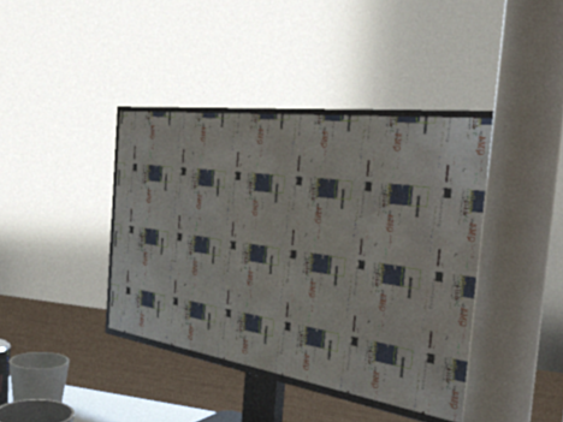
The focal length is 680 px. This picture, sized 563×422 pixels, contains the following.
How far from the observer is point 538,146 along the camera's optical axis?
659 millimetres

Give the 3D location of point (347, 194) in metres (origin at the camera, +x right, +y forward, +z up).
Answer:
(0.084, 0.893, 0.022)

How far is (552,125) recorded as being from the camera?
0.661 m

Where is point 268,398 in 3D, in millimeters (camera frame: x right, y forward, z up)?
(-18, 972, -269)

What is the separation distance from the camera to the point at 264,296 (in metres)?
0.961

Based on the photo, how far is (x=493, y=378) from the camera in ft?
2.207

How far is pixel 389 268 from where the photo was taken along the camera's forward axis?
86.5 cm

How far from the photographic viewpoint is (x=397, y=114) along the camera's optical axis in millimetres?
857

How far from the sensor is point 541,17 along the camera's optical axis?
0.654m

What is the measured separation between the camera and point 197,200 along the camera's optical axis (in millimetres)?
1018

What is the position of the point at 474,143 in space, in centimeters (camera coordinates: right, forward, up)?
(22.2, 81.0, 7.7)

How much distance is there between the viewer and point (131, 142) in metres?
1.085
